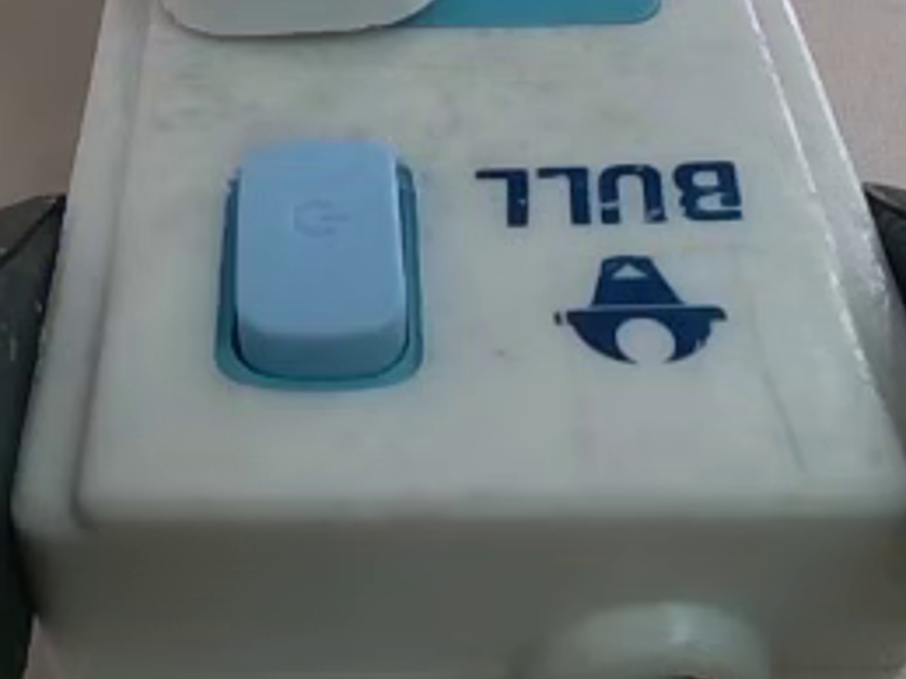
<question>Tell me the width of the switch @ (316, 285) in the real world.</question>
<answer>11mm</answer>
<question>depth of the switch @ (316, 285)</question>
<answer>86mm</answer>
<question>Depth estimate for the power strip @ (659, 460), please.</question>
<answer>79mm</answer>
